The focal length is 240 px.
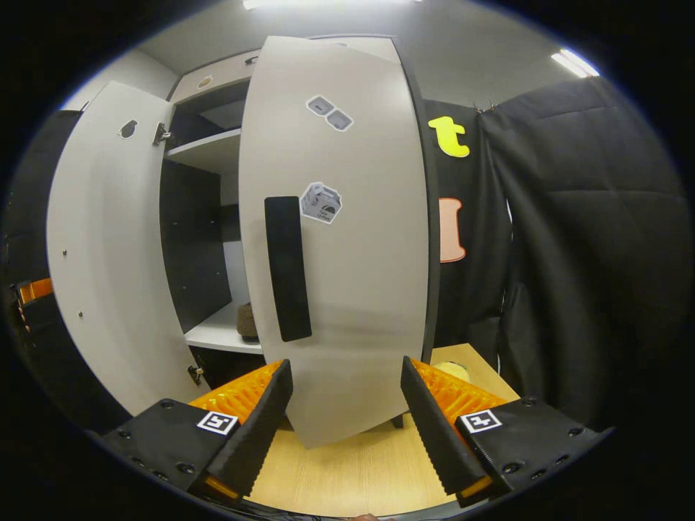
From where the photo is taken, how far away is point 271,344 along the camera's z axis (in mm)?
268

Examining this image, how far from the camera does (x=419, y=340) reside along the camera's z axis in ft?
1.129

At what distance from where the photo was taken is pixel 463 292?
0.973 m

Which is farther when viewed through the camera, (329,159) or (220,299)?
(220,299)

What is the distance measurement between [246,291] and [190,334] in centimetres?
26.9

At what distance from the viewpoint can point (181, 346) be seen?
1.112 feet

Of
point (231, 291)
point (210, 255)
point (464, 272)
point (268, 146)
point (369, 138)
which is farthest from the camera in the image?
point (464, 272)

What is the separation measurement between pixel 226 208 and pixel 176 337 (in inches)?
17.08

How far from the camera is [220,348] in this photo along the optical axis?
362 millimetres

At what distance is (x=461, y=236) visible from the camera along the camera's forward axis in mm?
927

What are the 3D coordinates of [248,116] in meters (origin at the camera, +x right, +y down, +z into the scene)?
(-0.124, -0.207, 0.218)

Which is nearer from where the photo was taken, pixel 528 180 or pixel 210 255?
pixel 210 255

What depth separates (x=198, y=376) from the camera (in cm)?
35.9

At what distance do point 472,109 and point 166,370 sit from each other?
1690 mm

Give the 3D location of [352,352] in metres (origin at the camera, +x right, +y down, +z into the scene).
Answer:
(0.007, 0.149, 0.307)

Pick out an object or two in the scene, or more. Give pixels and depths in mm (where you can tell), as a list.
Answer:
- black handle [287, 268]
- white shoe cabinet [211, 152]: 385 mm
- brown shoe [246, 320]: 382 mm

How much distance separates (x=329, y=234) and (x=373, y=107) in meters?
0.226

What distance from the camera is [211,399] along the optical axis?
0.077 metres
